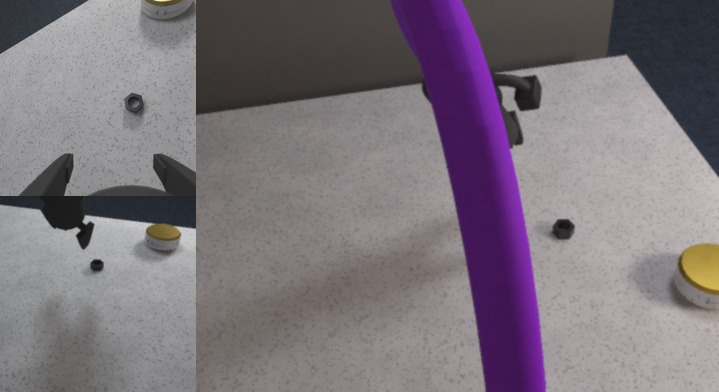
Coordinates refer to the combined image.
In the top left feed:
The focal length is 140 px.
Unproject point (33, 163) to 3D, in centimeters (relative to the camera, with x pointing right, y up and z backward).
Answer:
(-10.9, -11.1, -24.4)

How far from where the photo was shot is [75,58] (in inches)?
10.89

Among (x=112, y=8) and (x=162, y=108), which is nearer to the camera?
(x=162, y=108)

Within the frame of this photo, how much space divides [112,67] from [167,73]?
0.087 metres

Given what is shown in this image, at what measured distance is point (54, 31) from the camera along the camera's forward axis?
12.39 inches

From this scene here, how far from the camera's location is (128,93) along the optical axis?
0.225 m

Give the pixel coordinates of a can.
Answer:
(166,3)

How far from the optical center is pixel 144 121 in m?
0.206

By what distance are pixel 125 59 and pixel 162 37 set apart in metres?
0.070

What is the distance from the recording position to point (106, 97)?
0.771 feet

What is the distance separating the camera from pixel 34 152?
0.249 meters

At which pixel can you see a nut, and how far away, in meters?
(131, 98), 0.213 meters

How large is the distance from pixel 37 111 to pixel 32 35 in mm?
189

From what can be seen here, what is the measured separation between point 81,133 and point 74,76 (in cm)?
10.7

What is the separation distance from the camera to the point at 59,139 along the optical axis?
24.0 cm

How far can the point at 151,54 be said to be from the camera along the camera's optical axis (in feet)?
0.757

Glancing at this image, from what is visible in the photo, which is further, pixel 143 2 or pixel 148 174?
pixel 143 2

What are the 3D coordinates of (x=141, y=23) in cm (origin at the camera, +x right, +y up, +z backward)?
(7.8, 13.3, -25.2)
